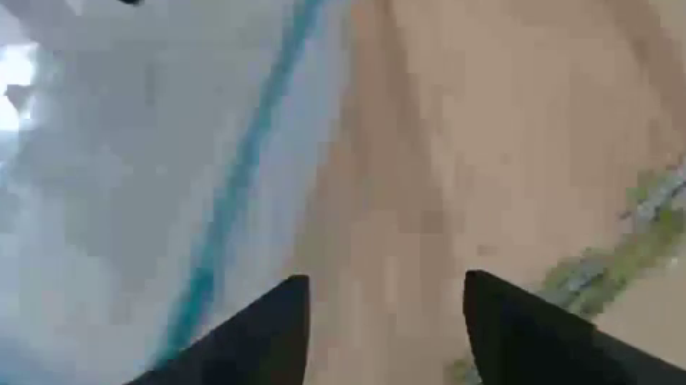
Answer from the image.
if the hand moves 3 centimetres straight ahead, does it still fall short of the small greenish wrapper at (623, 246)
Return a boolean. true
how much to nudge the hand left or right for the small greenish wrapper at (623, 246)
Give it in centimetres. About 8.7 centimetres right.
